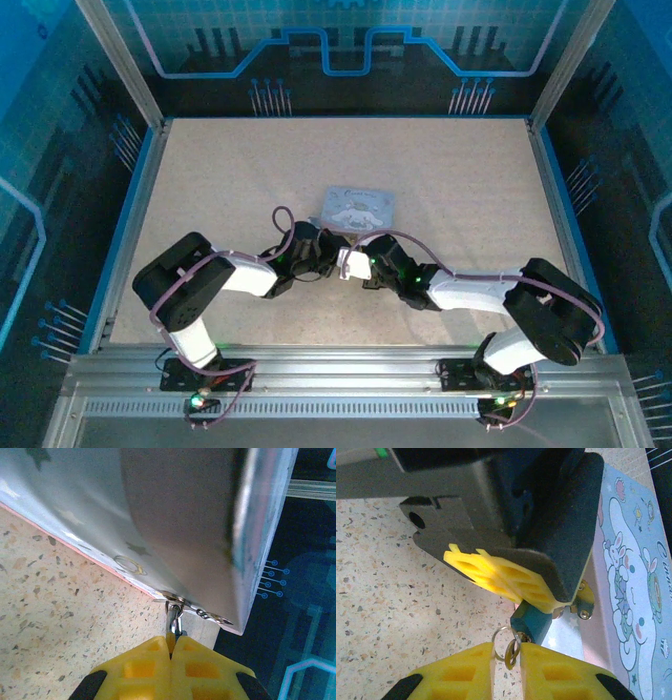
**Question:** Report the depth value at the dark blue padlock seen at (533, 622).
**Answer:** 9.8 centimetres

**Question:** Give me the direct distance from the dark blue padlock seen at (533, 622) to the pastel cartoon tin seen at (629, 580).
**Answer:** 7.9 centimetres

**Question:** Q: distance between point (453, 567) and point (341, 559)?
**Answer:** 6.9 centimetres

